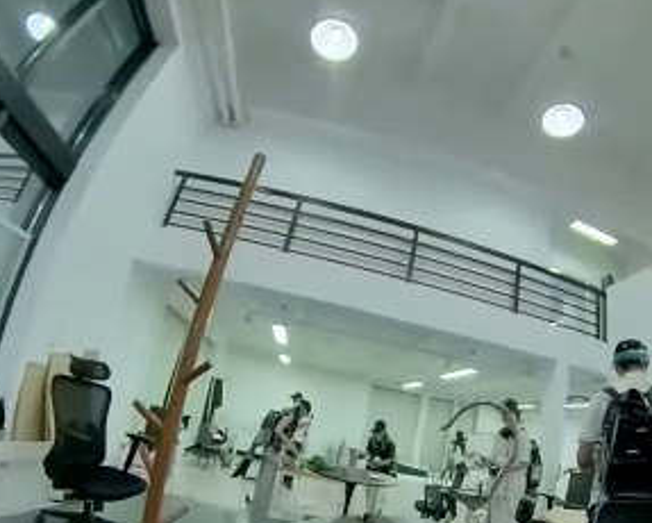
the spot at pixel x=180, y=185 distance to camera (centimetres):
475
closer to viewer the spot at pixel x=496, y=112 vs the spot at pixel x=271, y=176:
spot at pixel x=496, y=112
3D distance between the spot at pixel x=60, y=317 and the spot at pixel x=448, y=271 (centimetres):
458
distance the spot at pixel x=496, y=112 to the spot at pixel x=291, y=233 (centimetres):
319
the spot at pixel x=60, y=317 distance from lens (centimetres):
282
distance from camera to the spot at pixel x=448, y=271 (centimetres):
465
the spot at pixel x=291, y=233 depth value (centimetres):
461
